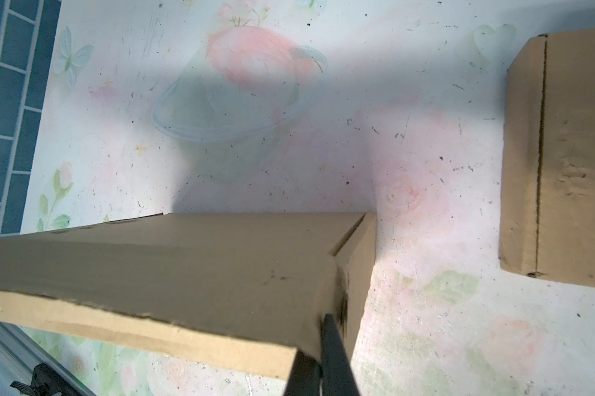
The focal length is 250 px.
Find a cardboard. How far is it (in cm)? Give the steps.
Pixel: (582, 191)
Endpoints: (582, 31), (582, 284)
Size in pixels = 284 − 31 = 253 px
Actual size ≈ 16.0 cm
Distance = focal length × actual size / size in pixels = 250 × 16.0 / 253 = 15.8 cm
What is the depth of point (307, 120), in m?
0.294
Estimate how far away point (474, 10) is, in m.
0.241
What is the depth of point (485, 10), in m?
0.238
